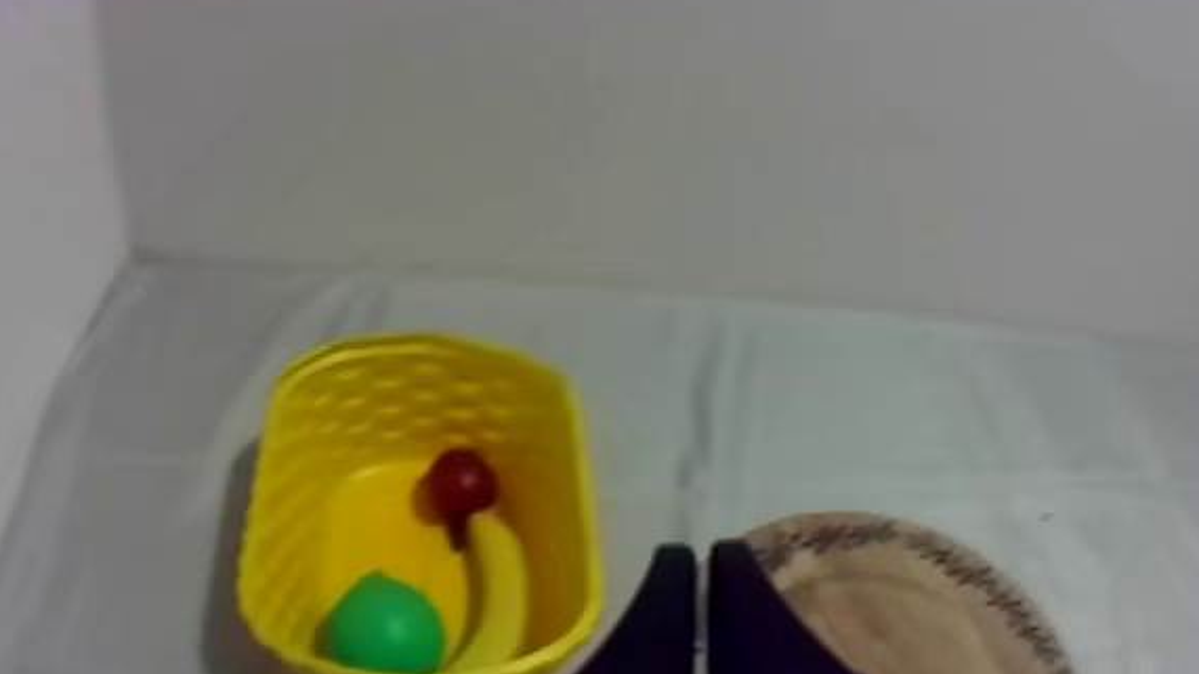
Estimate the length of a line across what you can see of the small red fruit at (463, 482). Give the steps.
Actual span ~ 5.5 cm
Endpoints: (436, 520), (483, 457)
Span in pixels = sqrt((483 - 436)**2 + (520 - 457)**2) = 79 px
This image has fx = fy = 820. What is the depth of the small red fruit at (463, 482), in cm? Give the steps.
Depth = focal length * actual span / span in pixels = 820 * 5.5 / 79 = 57.1 cm
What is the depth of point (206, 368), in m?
0.60
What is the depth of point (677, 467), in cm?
64.8
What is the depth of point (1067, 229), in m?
0.80
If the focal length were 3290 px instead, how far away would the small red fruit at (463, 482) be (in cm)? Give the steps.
Depth = focal length * actual span / span in pixels = 3290 * 5.5 / 79 = 229.1 cm
